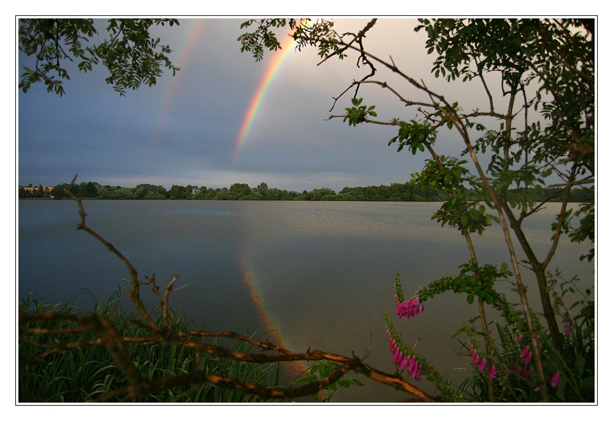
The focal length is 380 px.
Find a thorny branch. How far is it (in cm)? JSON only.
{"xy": [187, 341], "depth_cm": 139.7}
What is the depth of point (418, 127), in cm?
168.8
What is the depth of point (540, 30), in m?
1.77
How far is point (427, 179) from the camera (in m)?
1.70
